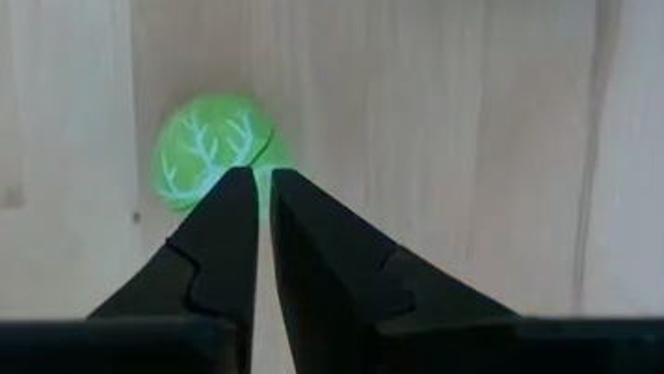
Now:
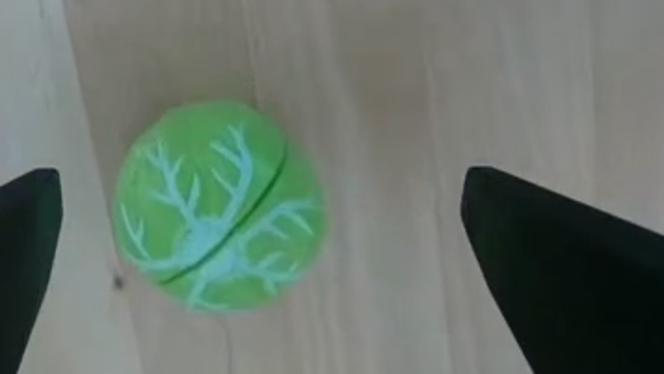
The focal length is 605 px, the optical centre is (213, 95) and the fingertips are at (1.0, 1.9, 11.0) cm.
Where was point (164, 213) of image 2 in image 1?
[192, 160]
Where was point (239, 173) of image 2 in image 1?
[243, 141]
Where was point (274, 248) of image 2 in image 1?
[258, 192]
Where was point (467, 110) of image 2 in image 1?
[396, 119]
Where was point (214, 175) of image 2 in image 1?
[228, 140]
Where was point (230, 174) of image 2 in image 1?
[237, 141]
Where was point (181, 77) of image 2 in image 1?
[204, 76]
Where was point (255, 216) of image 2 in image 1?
[249, 170]
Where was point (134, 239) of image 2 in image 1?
[168, 177]
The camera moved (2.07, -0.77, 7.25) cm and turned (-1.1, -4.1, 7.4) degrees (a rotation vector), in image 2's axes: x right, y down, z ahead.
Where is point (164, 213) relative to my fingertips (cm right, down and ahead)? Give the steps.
Same point in image 1: (192, 160)
Lens distortion: small
Without the rotation = (192, 160) rotated by (1.1, 4.1, -7.4) degrees = (243, 148)
Shift in x = 243 − 164 = 79 px
Pixels from centre = 243 − 213 = 30 px
Depth = (focal length × move right − pixels from centre × move ahead) / shift = (605 × 2.07 − 30 × 7.25) / 79 = (1252.35 − 217.5) / 79 = 1034.85 / 79 = 13.1 cm
Right of the camera = (x − centre x) × depth / focal length = (164 − 213) × 13.1 / 605 = -1.1 cm
Down from the camera = (y − centre y) × depth / focal length = (213 − 95) × 13.1 / 605 = 2.6 cm
From the fingertips = (right, down, depth) − fingertips = (-1.1, 2.6, 13.1) − (1.0, 1.9, 11.0) = (-2.1, 0.7, 2.1) cm
Is that point where the fingertips would close? no
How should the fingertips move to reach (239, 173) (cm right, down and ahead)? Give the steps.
Same point in image 1: (243, 141)
Lens distortion: small
Without the rotation = (243, 141) rotated by (1.1, 4.1, -7.4) degrees = (291, 123)
Shift in x = 291 − 239 = 52 px
Pixels from centre = 291 − 213 = 78 px
Depth = (focal length × move right − pixels from centre × move ahead) / shift = (605 × 2.07 − 78 × 7.25) / 52 = (1252.35 − 565.5) / 52 = 686.85 / 52 = 13.2 cm
Right of the camera = (x − centre x) × depth / focal length = (239 − 213) × 13.2 / 605 = 0.6 cm
Down from the camera = (y − centre y) × depth / focal length = (173 − 95) × 13.2 / 605 = 1.7 cm
From the fingertips = (right, down, depth) − fingertips = (0.6, 1.7, 13.2) − (1.0, 1.9, 11.0) = (-0.4, -0.2, 2.2) cm
Is that point where the fingertips would close? no
